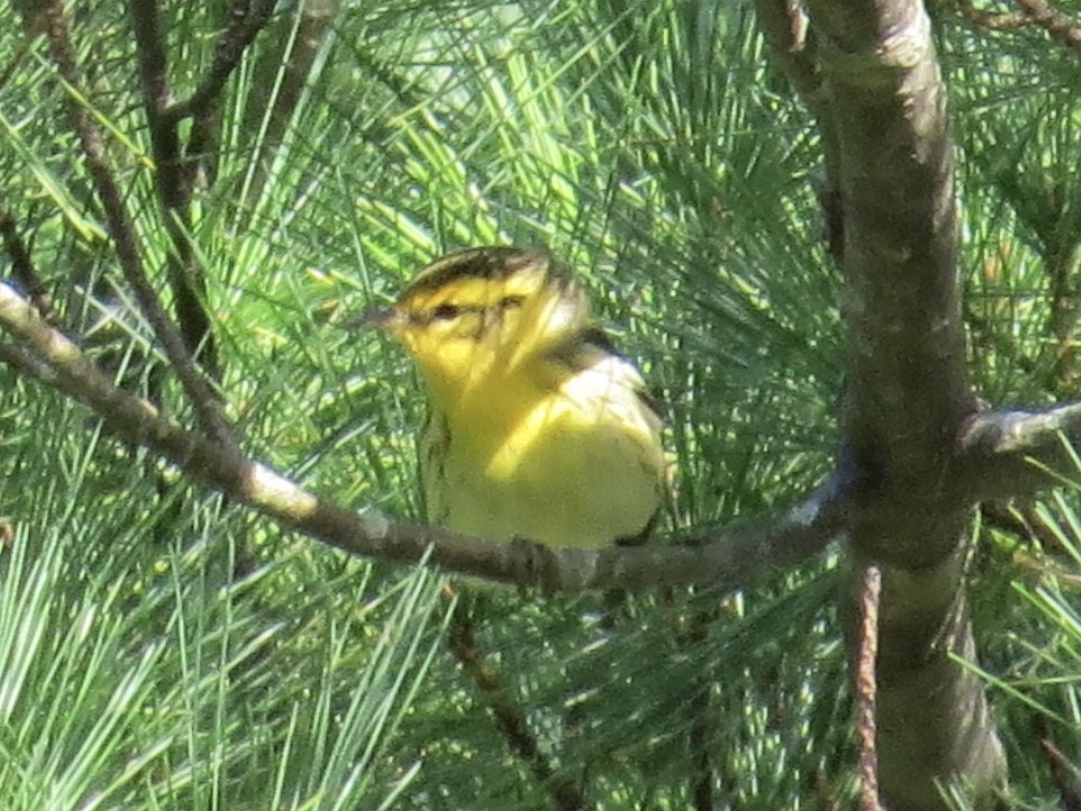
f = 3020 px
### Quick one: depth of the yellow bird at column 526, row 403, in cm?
about 56.7cm

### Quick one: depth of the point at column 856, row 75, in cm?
about 43.2cm

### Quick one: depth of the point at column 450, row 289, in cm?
about 55.2cm

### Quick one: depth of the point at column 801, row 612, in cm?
about 54.8cm

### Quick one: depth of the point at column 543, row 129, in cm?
about 56.6cm

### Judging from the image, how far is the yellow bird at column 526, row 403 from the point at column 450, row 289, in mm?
about 29mm

